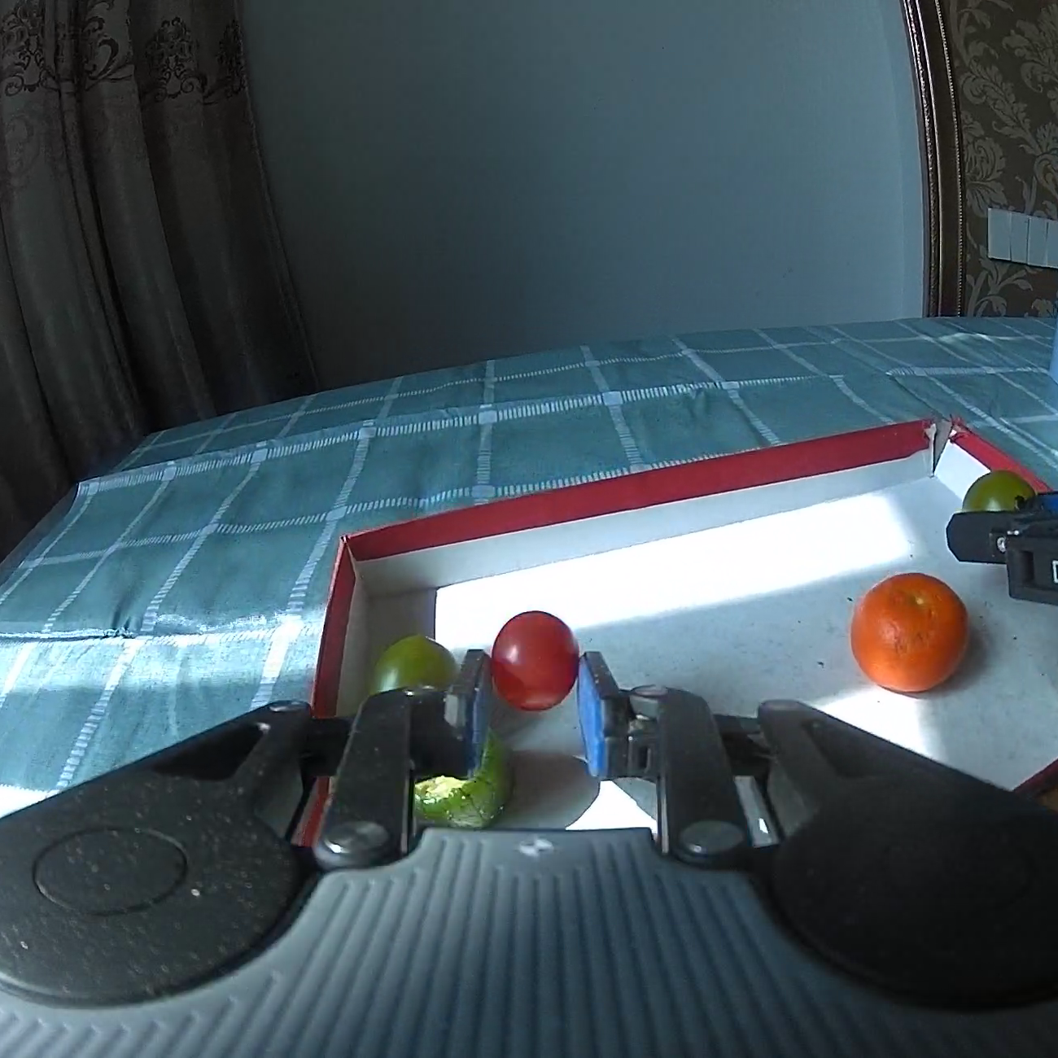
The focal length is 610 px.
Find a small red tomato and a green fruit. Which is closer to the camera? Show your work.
Small red tomato: pixel (535, 648), depth ≈ 14.4 cm
Green fruit: pixel (997, 490), depth ≈ 18.4 cm
Compare the depths: 14.4 < 18.4
Closer to the camera: small red tomato
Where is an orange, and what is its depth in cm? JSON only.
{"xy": [911, 622], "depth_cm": 17.1}
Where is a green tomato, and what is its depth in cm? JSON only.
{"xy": [413, 662], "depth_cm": 18.1}
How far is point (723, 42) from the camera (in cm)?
76.2
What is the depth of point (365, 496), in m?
0.359
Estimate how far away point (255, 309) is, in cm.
107.7
